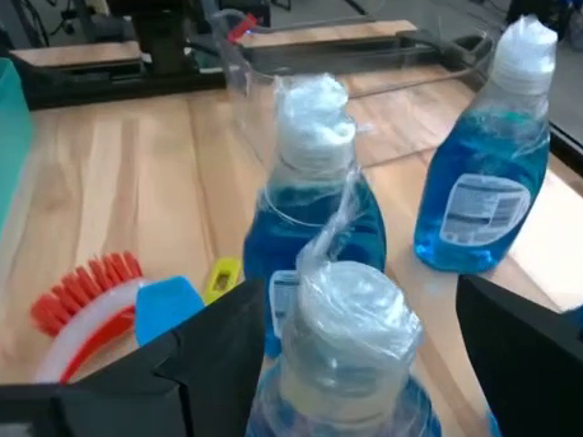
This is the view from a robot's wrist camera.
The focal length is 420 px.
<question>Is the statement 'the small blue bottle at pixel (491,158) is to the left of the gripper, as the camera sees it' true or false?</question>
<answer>false</answer>
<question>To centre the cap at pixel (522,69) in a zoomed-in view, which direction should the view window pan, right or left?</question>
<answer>right</answer>
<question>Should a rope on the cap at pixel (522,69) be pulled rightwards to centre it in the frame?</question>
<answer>no</answer>
